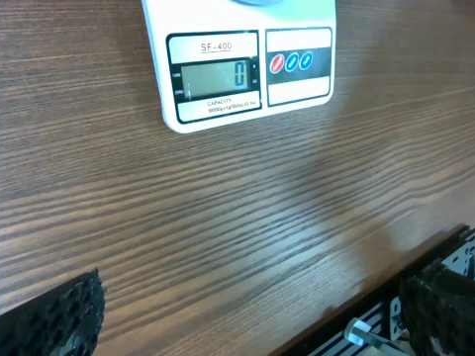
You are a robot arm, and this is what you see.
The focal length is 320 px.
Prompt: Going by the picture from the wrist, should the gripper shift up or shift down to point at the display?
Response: Up.

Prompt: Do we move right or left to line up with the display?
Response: Left.

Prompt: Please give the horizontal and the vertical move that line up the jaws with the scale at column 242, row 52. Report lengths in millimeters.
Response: 12 mm left; 53 mm up.

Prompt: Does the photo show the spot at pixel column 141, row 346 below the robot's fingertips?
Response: Yes.

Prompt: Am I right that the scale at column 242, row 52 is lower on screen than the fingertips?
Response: No.

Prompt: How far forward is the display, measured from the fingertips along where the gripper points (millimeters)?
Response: 150 mm.

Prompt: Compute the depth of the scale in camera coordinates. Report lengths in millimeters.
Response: 219 mm.

